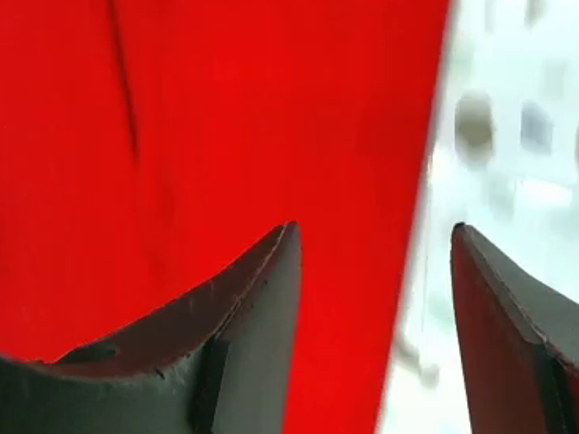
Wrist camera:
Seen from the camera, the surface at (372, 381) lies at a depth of 25.6 cm.
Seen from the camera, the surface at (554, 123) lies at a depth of 18.9 cm.
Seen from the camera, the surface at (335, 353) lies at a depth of 25.9 cm.
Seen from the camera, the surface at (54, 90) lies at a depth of 28.1 cm.
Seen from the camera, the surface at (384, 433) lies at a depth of 26.6 cm.
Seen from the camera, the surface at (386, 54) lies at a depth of 20.3 cm.
